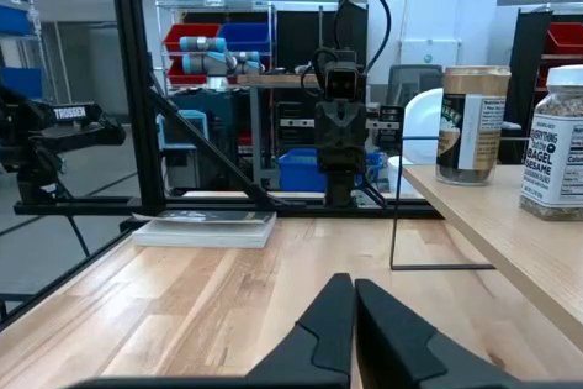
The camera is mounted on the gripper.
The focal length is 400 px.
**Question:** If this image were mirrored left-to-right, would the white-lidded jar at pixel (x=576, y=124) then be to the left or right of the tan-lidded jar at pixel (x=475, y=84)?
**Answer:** left

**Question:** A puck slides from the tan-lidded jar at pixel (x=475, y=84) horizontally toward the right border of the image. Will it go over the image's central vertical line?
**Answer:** no

